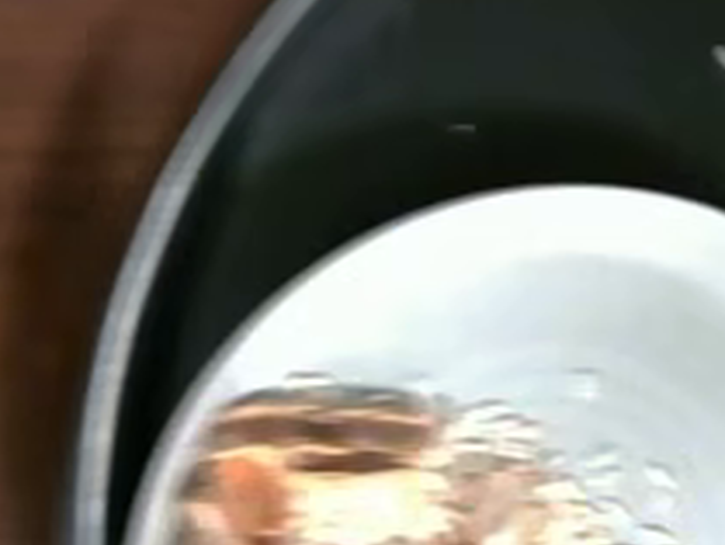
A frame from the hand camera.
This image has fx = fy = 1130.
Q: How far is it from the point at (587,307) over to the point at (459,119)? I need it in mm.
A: 50 mm
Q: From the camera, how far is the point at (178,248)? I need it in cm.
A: 23.8 cm
